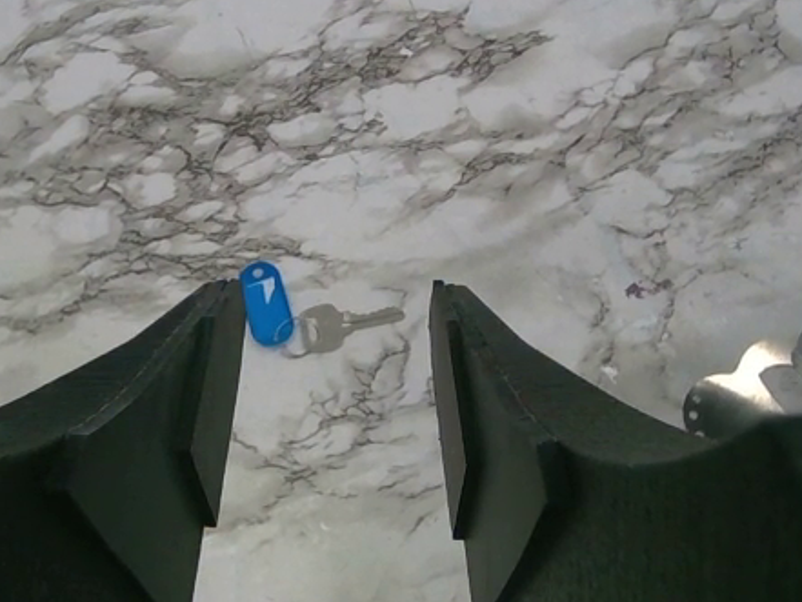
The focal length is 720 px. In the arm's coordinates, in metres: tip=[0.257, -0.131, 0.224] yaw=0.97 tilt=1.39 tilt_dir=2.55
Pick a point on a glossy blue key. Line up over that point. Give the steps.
Glossy blue key: at (266, 302)
Going straight down, the gripper lands at: (374, 474)
Offset right in the picture ≈ -0.055 m
Offset up in the picture ≈ 0.084 m
Picture right, in the arm's axes = (cos(yaw), sin(yaw)) = (cos(0.97), sin(0.97)) = (0.565, 0.825)
Picture up, in the arm's axes = (-sin(yaw), cos(yaw)) = (-0.825, 0.565)
Move = offset right · picture right + offset up · picture up = -0.055 · (0.565, 0.825) + 0.084 · (-0.825, 0.565) = (-0.100, 0.002) m
New position = tip + move = (0.257, -0.131) + (-0.100, 0.002) = (0.157, -0.129) m
Length of the move = √((-0.100)² + 0.002²) = 0.100 m
Already lined up (within 0.02 m)? 0.100 ≥ 0.02, so no
